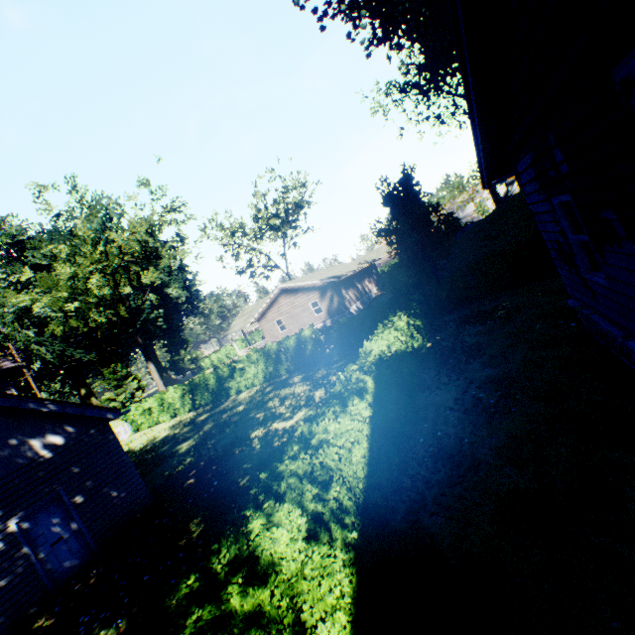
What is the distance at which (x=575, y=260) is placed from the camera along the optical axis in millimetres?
5973

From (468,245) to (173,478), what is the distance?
28325 mm

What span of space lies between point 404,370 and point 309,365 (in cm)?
1237

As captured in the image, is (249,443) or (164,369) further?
(164,369)

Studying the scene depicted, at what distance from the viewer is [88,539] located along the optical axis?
9.43 metres

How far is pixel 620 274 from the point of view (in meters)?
4.36

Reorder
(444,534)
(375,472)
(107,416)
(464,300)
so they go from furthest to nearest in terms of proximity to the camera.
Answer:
1. (464,300)
2. (107,416)
3. (375,472)
4. (444,534)

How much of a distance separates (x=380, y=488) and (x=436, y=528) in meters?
1.02

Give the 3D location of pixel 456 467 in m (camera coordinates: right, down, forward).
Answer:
(2.52, 2.71, 5.73)

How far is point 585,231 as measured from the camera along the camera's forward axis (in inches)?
190

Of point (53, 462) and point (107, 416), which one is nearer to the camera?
point (53, 462)

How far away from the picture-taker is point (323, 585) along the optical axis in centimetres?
362

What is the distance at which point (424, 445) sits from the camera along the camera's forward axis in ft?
22.3

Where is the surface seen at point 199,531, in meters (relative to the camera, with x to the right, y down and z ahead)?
(-2.89, 5.25, 7.79)

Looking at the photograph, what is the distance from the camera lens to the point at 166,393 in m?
26.9

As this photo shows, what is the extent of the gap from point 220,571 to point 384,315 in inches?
614

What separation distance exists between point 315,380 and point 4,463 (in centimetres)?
1158

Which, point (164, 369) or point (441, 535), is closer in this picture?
point (441, 535)

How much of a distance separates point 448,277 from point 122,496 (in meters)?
16.4

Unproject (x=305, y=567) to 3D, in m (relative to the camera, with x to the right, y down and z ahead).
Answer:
(-0.14, 2.89, 3.68)

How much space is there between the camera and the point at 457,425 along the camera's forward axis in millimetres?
6930

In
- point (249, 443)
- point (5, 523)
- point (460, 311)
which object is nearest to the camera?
point (5, 523)

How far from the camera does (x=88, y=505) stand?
32.0ft
